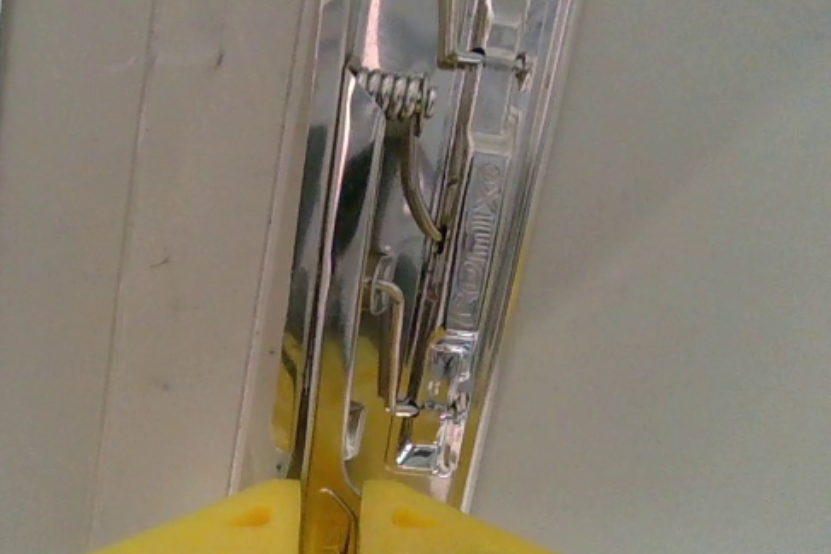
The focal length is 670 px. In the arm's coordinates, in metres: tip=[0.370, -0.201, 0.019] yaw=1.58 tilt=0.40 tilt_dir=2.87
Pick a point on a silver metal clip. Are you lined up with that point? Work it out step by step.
Silver metal clip: at (447, 5)
Going straight down, the gripper lands at: (332, 518)
Error right in the image ~ 0.013 m
Error up in the image ~ 0.069 m
Image right, in the arm's axes = (cos(yaw), sin(yaw)) = (cos(1.58), sin(1.58)) = (-0.009, 1.000)
Image up, in the arm's axes = (-sin(yaw), cos(yaw)) = (-1.000, -0.009)
Move = error right * image right + error up * image up = 0.013 * (-0.009, 1.000) + 0.069 * (-1.000, -0.009) = (-0.069, 0.012) m
Goal = tip + move = (0.370, -0.201) + (-0.069, 0.012) = (0.301, -0.189) m
Length of the move = sqrt((-0.069)**2 + 0.012**2) = 0.070 m
Lined up (within 0.02 m)? 0.070 >= 0.02, so no
